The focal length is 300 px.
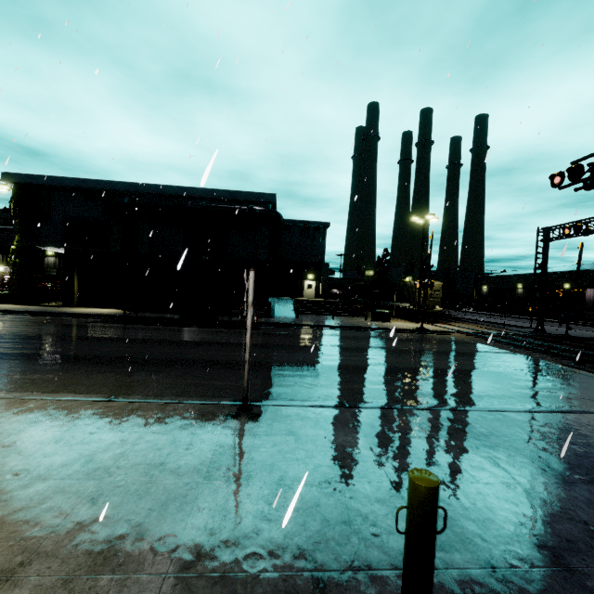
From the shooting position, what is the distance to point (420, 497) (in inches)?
82.1

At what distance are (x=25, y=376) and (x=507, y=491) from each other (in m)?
11.1

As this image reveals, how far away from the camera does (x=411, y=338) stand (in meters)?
19.8

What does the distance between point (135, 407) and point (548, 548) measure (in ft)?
21.2

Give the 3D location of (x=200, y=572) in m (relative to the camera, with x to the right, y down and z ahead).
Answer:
(-0.84, 2.41, 2.60)

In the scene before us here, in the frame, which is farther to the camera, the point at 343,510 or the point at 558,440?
the point at 558,440

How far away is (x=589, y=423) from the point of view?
6.37 meters

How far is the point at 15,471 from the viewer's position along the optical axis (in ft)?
12.5

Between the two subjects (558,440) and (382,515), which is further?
(558,440)

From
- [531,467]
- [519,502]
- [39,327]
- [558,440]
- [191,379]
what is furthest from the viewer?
[39,327]

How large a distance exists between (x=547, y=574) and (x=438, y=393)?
6105 mm

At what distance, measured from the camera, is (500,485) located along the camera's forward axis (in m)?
4.05

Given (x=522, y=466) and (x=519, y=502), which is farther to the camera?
(x=522, y=466)

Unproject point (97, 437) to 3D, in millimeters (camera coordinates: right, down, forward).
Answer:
(-3155, 2228, 4707)

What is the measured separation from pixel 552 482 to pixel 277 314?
24636 millimetres

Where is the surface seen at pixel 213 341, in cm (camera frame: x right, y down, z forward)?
(-416, 221, 1488)

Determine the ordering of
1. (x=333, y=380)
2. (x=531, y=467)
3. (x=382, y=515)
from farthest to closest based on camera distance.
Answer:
(x=333, y=380) → (x=531, y=467) → (x=382, y=515)

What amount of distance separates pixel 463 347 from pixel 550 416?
36.7 feet

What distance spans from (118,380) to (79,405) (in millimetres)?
2497

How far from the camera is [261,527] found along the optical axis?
3.12 meters

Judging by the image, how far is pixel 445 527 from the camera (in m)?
2.19

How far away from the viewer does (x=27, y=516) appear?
3092 millimetres

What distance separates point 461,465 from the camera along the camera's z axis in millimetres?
4492
